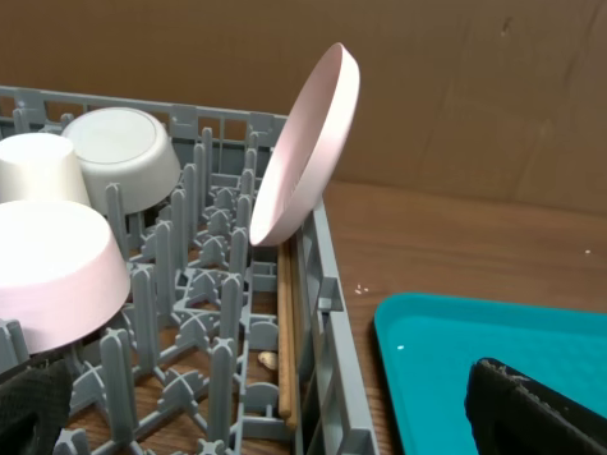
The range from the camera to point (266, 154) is 530 mm.
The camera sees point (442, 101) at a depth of 560 mm.
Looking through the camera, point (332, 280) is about 237 mm away.
